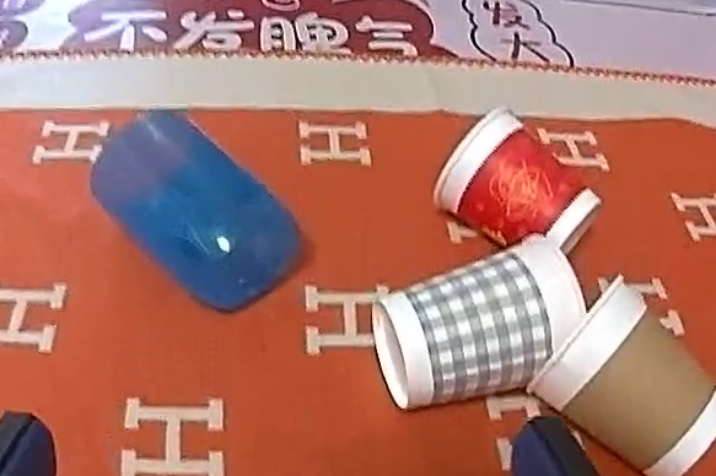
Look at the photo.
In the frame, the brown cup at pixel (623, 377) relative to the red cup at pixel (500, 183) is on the right.
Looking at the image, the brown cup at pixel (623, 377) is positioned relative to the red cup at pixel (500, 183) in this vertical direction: down.
